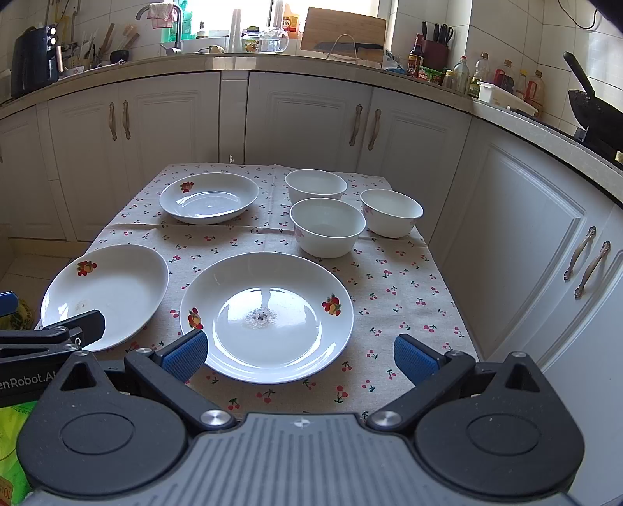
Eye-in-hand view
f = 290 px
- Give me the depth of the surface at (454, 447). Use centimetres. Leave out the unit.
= 4.2
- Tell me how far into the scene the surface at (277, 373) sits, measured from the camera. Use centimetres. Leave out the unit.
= 25.4
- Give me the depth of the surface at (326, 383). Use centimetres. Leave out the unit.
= 26.1
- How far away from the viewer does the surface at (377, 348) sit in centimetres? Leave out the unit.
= 29.9
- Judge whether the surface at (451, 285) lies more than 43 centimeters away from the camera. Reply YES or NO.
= YES
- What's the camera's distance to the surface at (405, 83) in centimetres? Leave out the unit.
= 69.5
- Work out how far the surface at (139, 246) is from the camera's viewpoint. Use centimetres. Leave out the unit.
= 34.6
